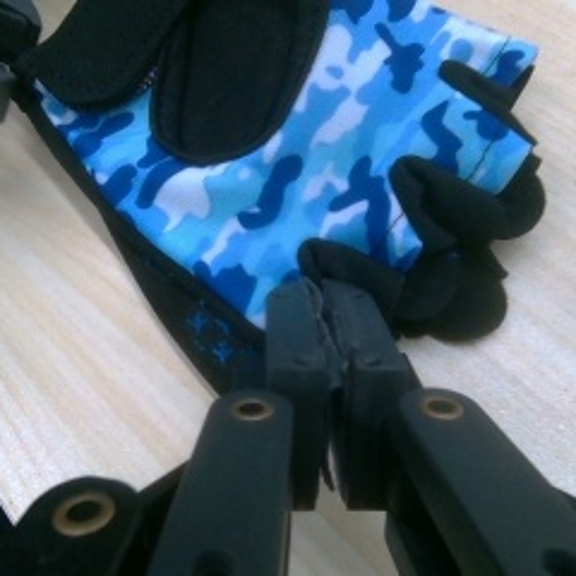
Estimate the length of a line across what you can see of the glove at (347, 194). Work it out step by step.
True size ≈ 10.6 cm
Edges: (90, 194), (541, 194)
Apparent size = 541 - 90 = 451 px
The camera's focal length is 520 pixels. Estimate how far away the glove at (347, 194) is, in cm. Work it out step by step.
Distance = focal length · true size / apparent size = 520 · 10.6 / 451 = 12.2 cm
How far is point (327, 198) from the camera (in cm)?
11.1
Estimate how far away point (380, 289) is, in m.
0.095
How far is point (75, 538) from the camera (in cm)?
5.0
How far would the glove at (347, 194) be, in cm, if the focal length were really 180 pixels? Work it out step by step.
Distance = focal length · true size / apparent size = 180 · 10.6 / 451 = 4.2 cm
